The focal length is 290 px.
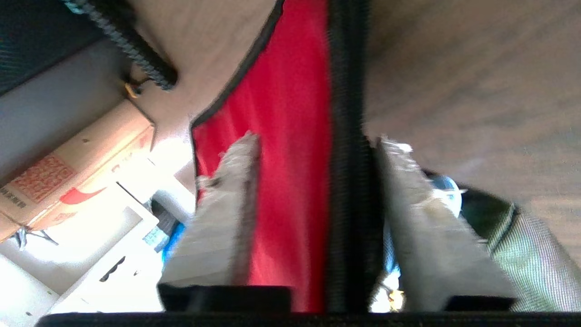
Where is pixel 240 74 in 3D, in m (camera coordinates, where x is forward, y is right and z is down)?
(0.225, -0.039, -0.071)

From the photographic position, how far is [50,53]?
0.238 meters

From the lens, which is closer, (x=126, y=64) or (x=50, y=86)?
(x=50, y=86)

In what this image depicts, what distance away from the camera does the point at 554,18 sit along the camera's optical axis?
93 millimetres

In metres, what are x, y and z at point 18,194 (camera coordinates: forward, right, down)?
(0.412, -0.385, 0.038)

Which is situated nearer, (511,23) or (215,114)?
(511,23)

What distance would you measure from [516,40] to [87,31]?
30.2 cm

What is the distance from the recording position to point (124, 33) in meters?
0.255

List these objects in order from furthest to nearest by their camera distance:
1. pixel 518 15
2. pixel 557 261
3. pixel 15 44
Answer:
pixel 15 44 > pixel 557 261 > pixel 518 15

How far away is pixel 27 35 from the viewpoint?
22.9cm

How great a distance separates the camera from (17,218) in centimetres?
40.9

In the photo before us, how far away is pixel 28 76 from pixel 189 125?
16.6cm

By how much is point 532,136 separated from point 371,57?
0.255 ft

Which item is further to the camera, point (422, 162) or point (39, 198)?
point (39, 198)

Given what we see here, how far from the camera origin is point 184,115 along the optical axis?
1.220 ft

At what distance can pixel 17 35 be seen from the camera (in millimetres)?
226

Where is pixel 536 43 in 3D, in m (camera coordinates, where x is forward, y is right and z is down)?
(0.100, 0.084, -0.042)

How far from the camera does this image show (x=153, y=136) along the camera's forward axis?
20.98 inches

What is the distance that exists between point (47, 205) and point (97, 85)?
0.703 feet

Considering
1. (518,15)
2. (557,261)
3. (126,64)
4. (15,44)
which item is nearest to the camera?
(518,15)

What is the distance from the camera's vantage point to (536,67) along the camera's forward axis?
10.5 centimetres
